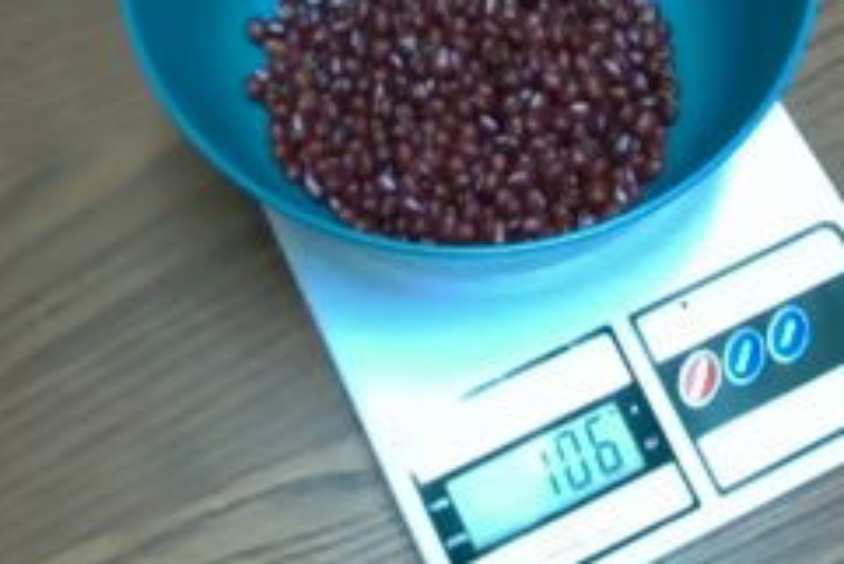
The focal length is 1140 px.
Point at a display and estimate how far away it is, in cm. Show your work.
Position in the image: (576, 460)
Endpoints: (460, 517), (633, 431)
Span in pixels = sqrt((633 - 460)**2 + (517 - 431)**2) = 193 px
Physical span ~ 5.3 cm
Distance from the camera = focal length * physical span / span in pixels = 1140 * 5.3 / 193 = 31.3 cm
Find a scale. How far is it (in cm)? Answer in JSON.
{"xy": [614, 390], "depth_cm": 31.8}
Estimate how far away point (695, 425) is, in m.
0.317
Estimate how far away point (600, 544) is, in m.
0.309
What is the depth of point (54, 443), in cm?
33.4
